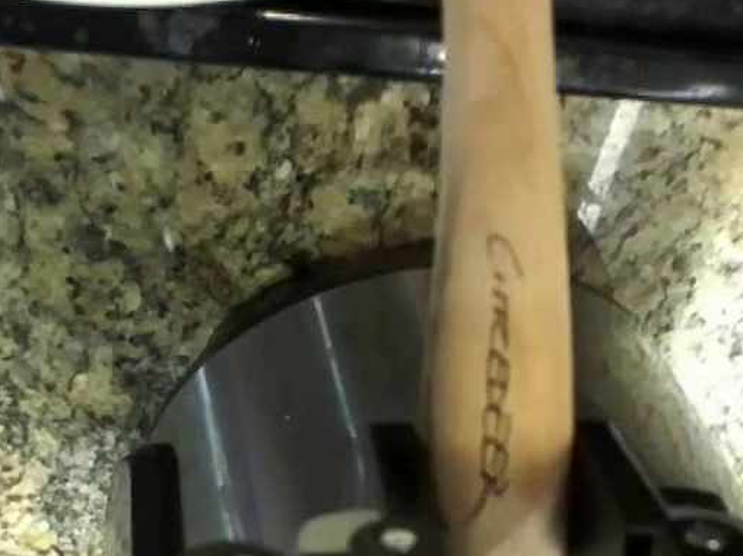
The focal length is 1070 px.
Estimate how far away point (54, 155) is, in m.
0.38
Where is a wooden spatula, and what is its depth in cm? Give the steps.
Pixel: (497, 404)
Edges: (434, 262), (567, 262)
Size in pixels = 567 − 434 = 133 px
Actual size ≈ 2.0 cm
Distance = focal length × actual size ÷ size in pixels = 1070 × 2.0 ÷ 133 = 16.1 cm
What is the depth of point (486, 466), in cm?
15.9
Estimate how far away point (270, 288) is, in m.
0.43
